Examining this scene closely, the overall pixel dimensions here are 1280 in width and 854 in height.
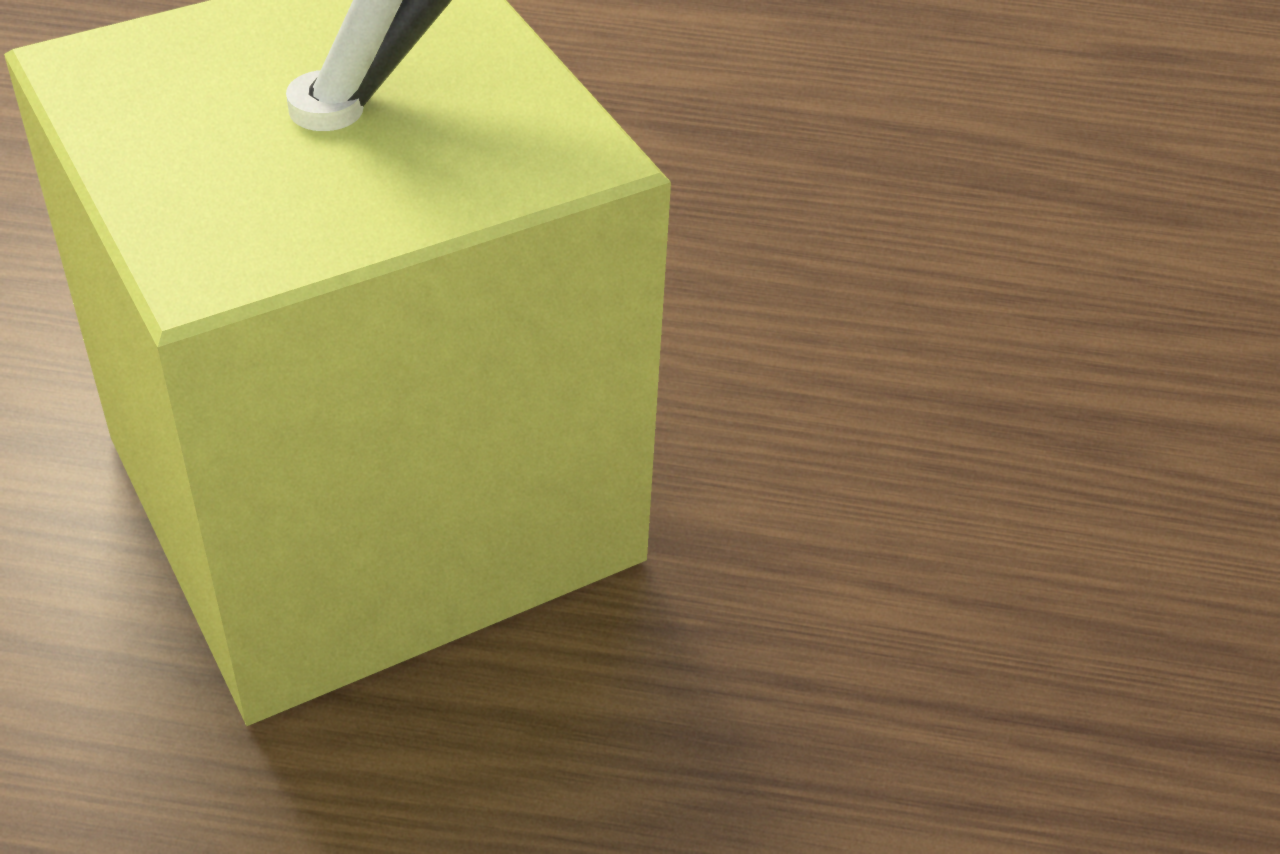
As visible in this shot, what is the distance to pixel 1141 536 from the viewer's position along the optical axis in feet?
1.623

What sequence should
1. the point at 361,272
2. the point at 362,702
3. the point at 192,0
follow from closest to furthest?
the point at 361,272 → the point at 362,702 → the point at 192,0

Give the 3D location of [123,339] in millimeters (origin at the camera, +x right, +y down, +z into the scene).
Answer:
(-119, -20, 385)

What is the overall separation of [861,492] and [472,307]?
0.171m

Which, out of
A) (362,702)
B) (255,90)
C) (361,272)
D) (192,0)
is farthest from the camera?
(192,0)

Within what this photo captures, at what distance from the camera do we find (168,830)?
41.5 centimetres

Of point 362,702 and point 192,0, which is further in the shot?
point 192,0

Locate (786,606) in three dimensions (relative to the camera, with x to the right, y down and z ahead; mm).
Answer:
(41, 51, 471)

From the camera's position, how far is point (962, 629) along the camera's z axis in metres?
0.468

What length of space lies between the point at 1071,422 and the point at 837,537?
9.3 centimetres

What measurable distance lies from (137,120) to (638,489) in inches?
6.32

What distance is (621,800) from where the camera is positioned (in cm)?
42.6

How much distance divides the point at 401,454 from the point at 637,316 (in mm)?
66

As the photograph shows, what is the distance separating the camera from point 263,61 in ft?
1.326

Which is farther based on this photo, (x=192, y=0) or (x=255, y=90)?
(x=192, y=0)

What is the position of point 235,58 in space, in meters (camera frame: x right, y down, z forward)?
(-0.098, -0.089, 0.405)

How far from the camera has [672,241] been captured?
0.581 m

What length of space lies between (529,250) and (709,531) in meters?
0.144

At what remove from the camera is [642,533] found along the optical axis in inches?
18.45

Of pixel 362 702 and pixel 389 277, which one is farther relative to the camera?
pixel 362 702

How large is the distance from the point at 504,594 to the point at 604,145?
133 mm

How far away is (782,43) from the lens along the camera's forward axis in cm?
66.9

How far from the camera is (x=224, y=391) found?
35.4 cm
